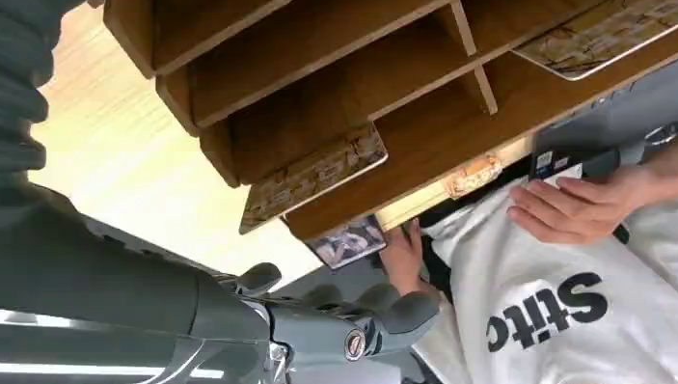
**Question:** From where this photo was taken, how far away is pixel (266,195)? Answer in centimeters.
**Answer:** 15.9 centimeters

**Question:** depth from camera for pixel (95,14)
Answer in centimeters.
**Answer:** 21.5 centimeters

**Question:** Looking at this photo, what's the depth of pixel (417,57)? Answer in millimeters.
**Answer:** 169 millimeters

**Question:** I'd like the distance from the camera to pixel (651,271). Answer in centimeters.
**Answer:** 64.8 centimeters

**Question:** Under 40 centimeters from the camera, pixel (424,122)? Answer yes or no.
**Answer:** yes

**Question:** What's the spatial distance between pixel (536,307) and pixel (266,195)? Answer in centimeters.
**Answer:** 74.8 centimeters

